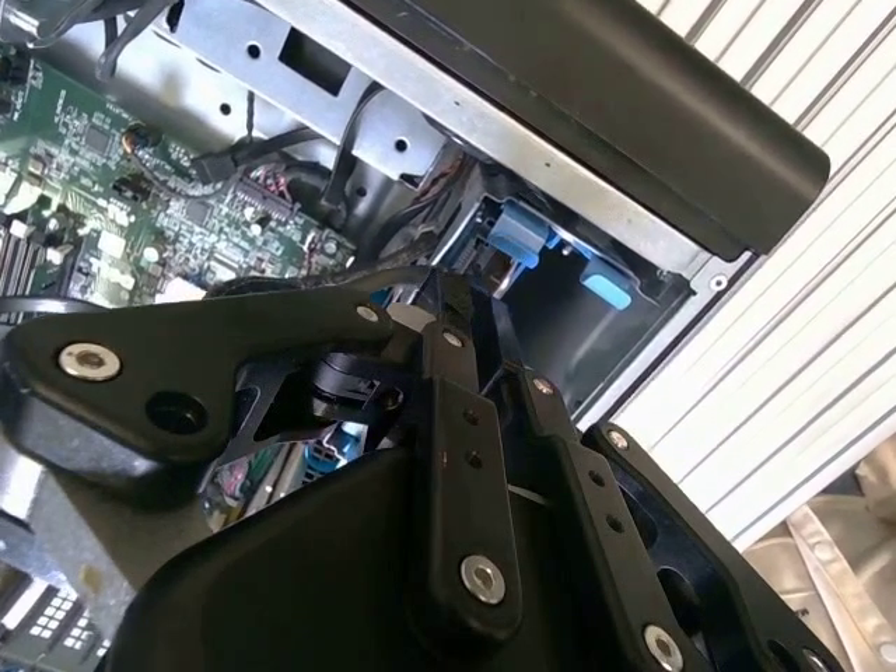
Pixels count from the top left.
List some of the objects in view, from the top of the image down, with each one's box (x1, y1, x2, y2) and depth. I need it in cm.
- metal bracket: [158, 0, 445, 179]; 19.5 cm
- black cable: [104, 17, 119, 49]; 17.6 cm
- green circuit board: [0, 48, 353, 307]; 30.8 cm
- black cable: [321, 81, 384, 209]; 21.8 cm
- black cable: [192, 126, 322, 185]; 26.8 cm
- black cable: [127, 150, 241, 200]; 29.3 cm
- black cable: [277, 161, 329, 197]; 28.7 cm
- blue plastic latch: [487, 200, 550, 269]; 16.5 cm
- blue plastic latch: [580, 256, 633, 311]; 16.6 cm
- metal bracket: [31, 469, 211, 637]; 6.0 cm

